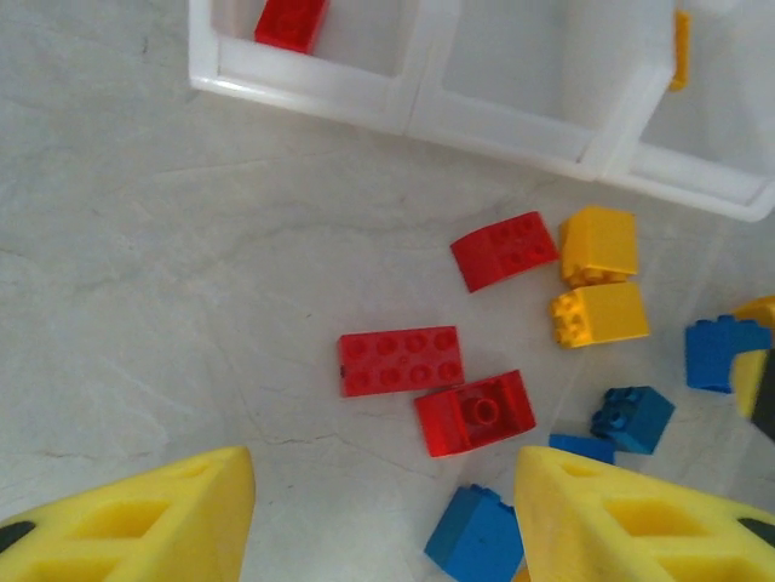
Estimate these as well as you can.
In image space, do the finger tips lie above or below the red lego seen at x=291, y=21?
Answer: In the picture, the finger tips are below the red lego seen at x=291, y=21.
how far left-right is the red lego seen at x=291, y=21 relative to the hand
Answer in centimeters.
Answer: My estimate is 5.3 cm to the left.
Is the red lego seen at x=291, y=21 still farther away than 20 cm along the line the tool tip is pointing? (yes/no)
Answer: yes
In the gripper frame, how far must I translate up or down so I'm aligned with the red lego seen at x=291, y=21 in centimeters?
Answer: Around 9.4 cm up, I think.
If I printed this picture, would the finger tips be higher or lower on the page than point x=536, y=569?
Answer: The finger tips are higher in the picture.
